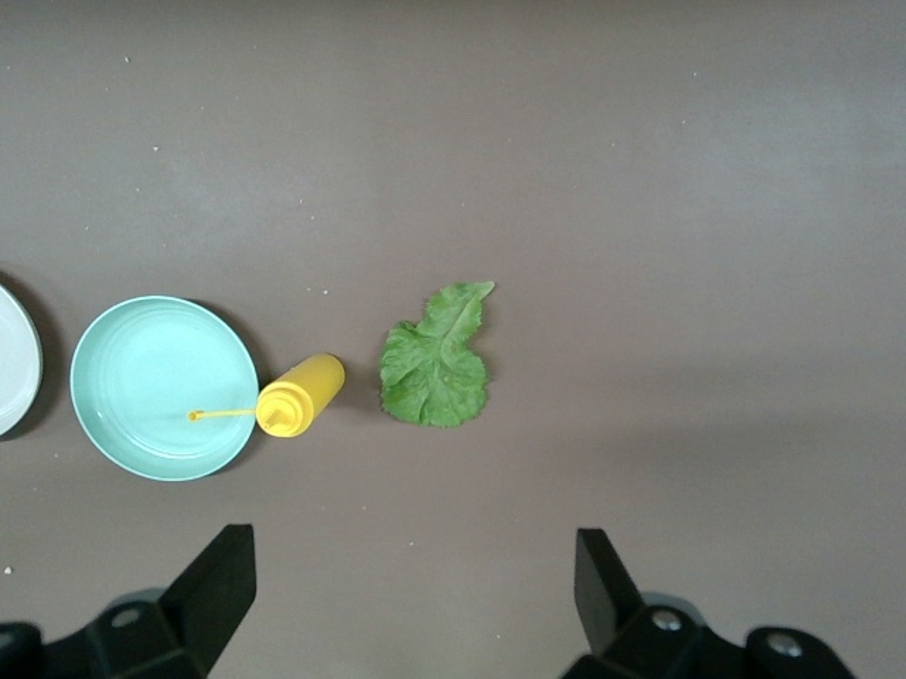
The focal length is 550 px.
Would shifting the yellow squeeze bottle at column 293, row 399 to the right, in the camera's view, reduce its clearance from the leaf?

yes

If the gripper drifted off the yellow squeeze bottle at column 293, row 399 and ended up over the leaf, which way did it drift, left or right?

right

